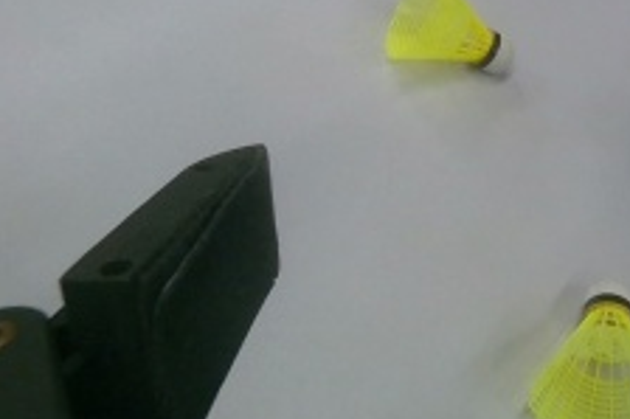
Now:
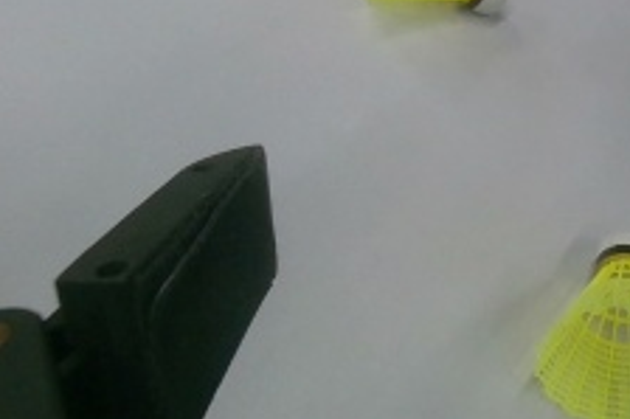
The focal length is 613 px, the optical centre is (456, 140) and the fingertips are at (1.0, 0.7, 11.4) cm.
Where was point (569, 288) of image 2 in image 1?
[560, 329]
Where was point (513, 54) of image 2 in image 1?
[518, 112]
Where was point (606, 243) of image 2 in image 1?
[593, 290]
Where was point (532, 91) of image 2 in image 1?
[534, 147]
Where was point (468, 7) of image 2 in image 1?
[478, 67]
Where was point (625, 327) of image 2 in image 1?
[607, 366]
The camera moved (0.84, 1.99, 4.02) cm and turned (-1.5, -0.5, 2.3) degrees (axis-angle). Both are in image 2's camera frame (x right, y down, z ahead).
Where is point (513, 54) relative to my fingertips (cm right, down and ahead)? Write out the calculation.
In image 1: (518, 112)
Lens distortion: small
Corrected for the turn = (518, 112) rotated by (1.5, 0.5, -2.3) degrees = (522, 93)
Shift in y = 93 - 54 = 39 px
Pixels from centre = 93 - 140 = -47 px
Depth = (focal length · move down - pixels from centre · move ahead) / shift = (613 · 1.99 - (-47) · 4.02) / 39 = (1219.87 - (-188.94)) / 39 = 1408.81 / 39 = 36.1 cm
Right of the camera = (x - centre x) · depth / focal length = (513 - 456) · 36.1 / 613 = 3.4 cm
Down from the camera = (y - centre y) · depth / focal length = (54 - 140) · 36.1 / 613 = -5.1 cm
Offset = (right, down, depth) - fingertips = (3.4, -5.1, 36.1) - (1.0, 0.7, 11.4) = (2.4, -5.8, 24.7) cm
If I closed now, would that point be between the fingertips? no
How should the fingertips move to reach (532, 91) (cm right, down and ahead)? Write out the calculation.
In image 1: (534, 147)
Lens distortion: small
Corrected for the turn = (534, 147) rotated by (1.5, 0.5, -2.3) degrees = (539, 128)
Shift in y = 128 - 91 = 37 px
Pixels from centre = 128 - 140 = -12 px
Depth = (focal length · move down - pixels from centre · move ahead) / shift = (613 · 1.99 - (-12) · 4.02) / 37 = (1219.87 - (-48.24)) / 37 = 1268.11 / 37 = 34.3 cm
Right of the camera = (x - centre x) · depth / focal length = (532 - 456) · 34.3 / 613 = 4.3 cm
Down from the camera = (y - centre y) · depth / focal length = (91 - 140) · 34.3 / 613 = -2.7 cm
Offset = (right, down, depth) - fingertips = (4.3, -2.7, 34.3) - (1.0, 0.7, 11.4) = (3.3, -3.4, 22.9) cm
If I closed now, would that point be between the fingertips? no
